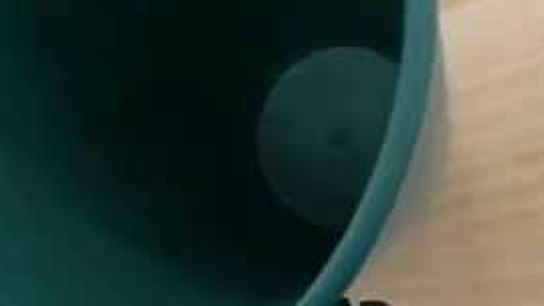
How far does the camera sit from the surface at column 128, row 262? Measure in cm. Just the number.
12.8
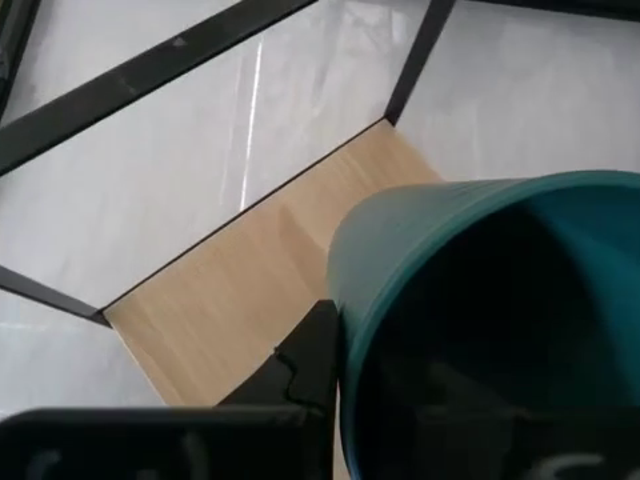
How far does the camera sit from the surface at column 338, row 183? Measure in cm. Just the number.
26.0
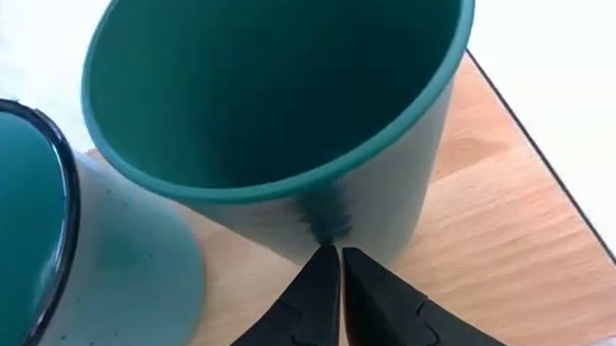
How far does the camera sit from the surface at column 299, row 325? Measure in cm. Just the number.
6.3
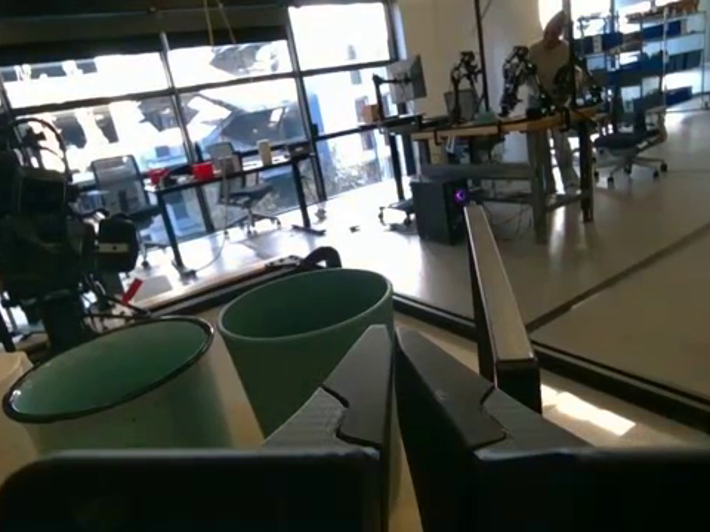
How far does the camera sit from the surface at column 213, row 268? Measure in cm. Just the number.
337.4
